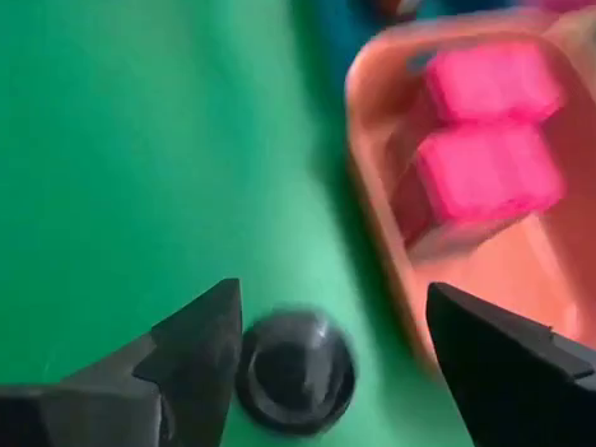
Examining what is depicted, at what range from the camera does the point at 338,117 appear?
0.312m

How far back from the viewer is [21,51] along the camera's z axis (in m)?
0.308

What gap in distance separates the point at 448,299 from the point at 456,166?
5.05 inches

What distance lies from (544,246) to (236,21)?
0.945 ft

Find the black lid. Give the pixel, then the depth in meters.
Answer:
(294, 368), 0.146 meters

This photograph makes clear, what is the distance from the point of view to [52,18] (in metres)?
0.321

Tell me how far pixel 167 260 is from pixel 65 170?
95 millimetres

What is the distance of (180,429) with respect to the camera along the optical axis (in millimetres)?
67

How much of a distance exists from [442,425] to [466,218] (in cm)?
13.3

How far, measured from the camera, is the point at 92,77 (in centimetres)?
30.6

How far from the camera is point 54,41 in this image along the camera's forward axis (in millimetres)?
314

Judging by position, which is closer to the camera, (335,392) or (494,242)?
(335,392)

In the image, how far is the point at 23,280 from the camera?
0.829 feet

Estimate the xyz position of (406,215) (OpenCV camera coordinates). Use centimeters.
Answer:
(6.2, -0.4, 23.6)

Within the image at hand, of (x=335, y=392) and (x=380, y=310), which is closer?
(x=335, y=392)

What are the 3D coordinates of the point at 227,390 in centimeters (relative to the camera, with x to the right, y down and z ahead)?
(-1.6, 3.7, 9.1)

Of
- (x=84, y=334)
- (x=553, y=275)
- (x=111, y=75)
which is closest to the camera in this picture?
(x=84, y=334)

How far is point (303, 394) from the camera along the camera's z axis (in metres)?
0.143
